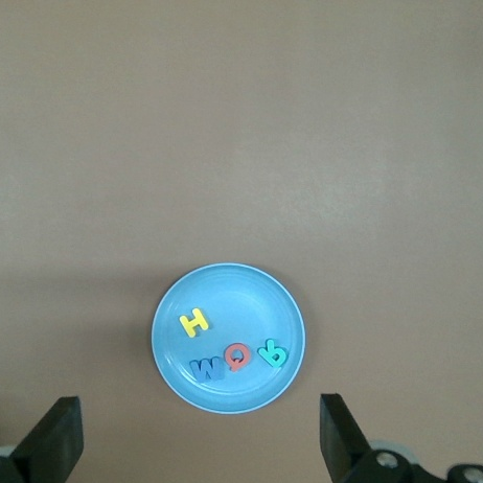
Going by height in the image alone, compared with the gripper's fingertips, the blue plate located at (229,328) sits higher.
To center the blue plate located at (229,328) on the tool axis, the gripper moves 0.016 meters to the right and 0.084 meters down.
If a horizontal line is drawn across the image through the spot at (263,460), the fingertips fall above it.
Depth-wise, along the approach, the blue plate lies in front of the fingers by 0.366 meters.
